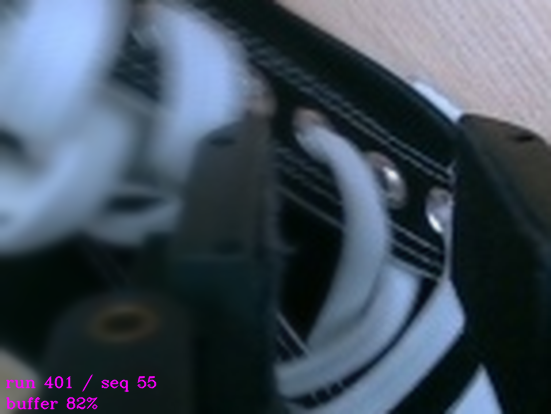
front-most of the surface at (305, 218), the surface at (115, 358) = The surface at (115, 358)
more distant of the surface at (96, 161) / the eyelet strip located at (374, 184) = The eyelet strip located at (374, 184)
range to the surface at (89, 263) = 6.8 inches
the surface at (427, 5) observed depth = 7.4 inches
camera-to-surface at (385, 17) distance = 7.3 inches
